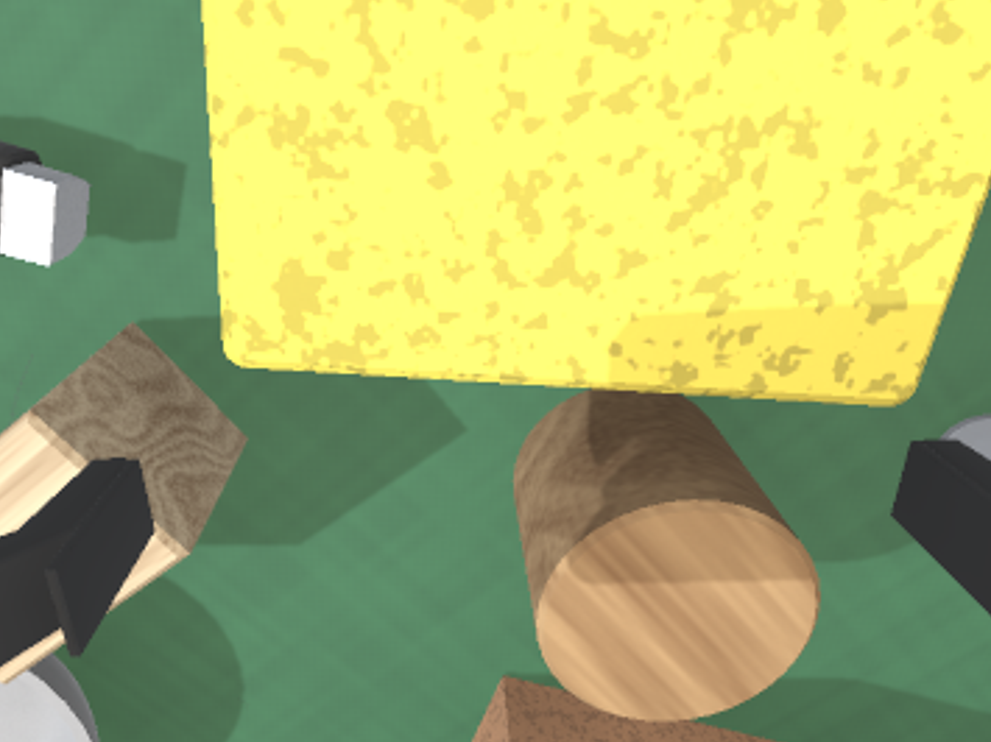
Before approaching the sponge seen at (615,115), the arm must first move 1.0 cm to the right and 4.7 cm up.
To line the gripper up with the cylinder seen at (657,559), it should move 2.1 cm to the right and 1.4 cm down.
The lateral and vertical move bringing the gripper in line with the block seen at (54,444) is 6.6 cm to the left and 0.3 cm up.
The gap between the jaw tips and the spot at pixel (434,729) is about 11.1 cm.
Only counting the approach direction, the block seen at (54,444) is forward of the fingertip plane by 0.7 cm.
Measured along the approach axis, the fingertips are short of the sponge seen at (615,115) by 0.7 cm.
